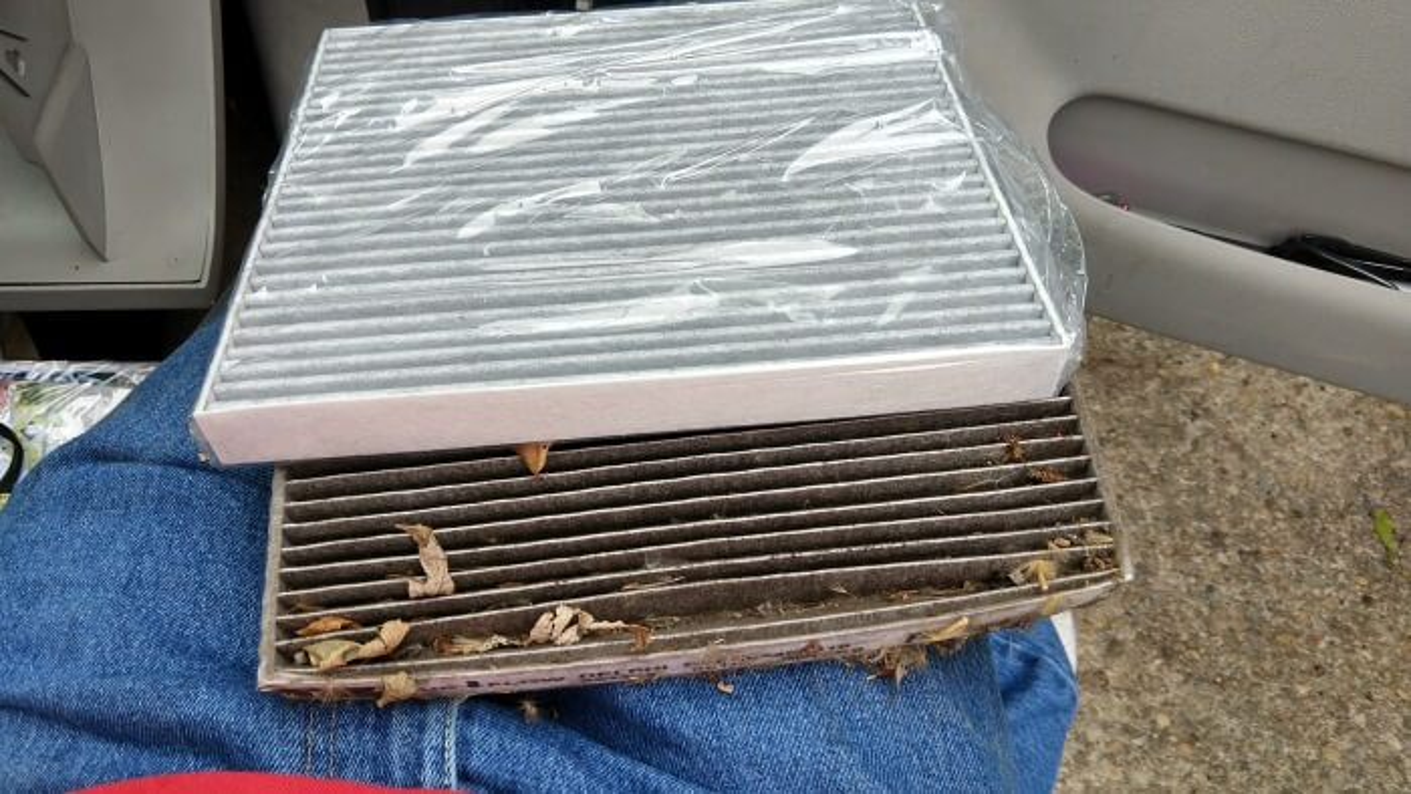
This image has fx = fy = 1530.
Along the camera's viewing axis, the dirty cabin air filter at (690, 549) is 38.5 cm out.
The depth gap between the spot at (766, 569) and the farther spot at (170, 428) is 9.0 cm.
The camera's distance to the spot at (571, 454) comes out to 39.6 cm.
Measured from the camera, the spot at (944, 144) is 43.1 cm away.
